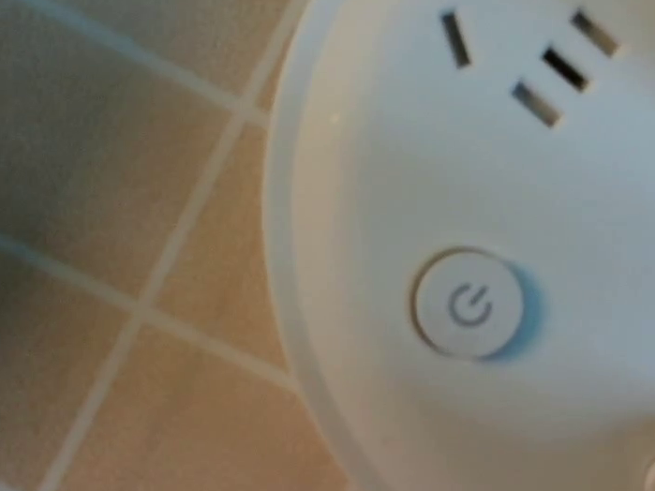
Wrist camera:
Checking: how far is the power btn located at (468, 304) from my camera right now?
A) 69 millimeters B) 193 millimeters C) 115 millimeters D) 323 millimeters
C
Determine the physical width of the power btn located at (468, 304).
15 millimeters
